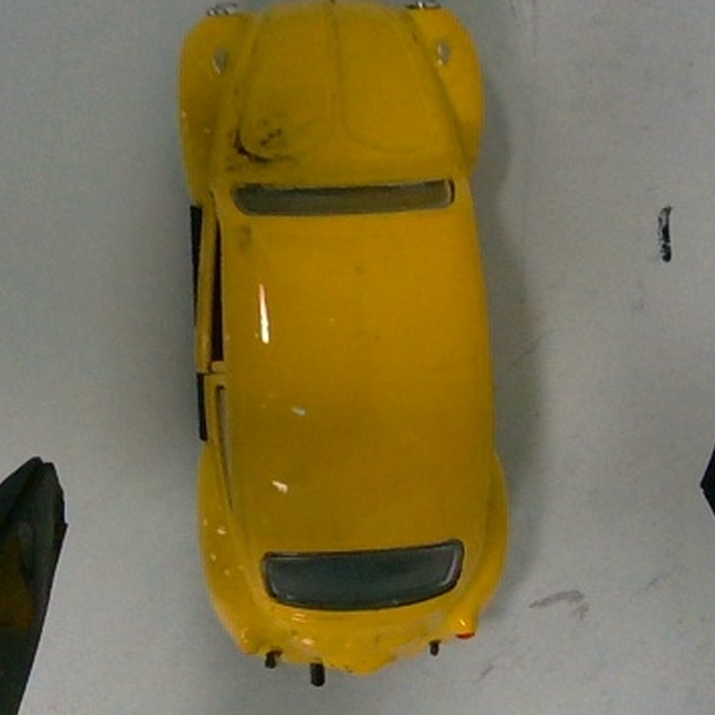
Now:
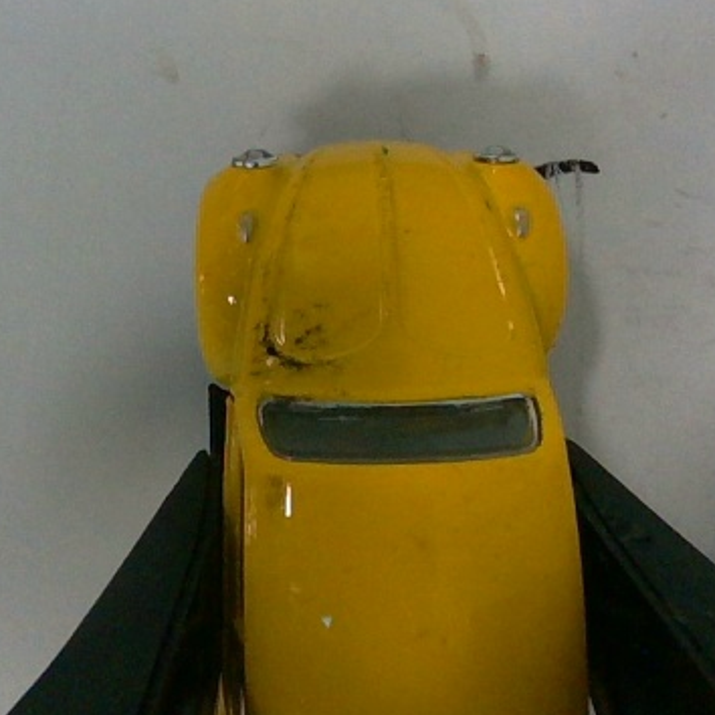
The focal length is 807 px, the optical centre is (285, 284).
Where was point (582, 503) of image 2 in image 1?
on the gripper
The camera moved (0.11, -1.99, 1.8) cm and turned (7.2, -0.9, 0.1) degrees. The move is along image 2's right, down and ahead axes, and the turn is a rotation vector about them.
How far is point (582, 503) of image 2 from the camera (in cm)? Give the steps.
In image 1: it moves with the camera, so can't triangulate
Depth ~ 8.3 cm
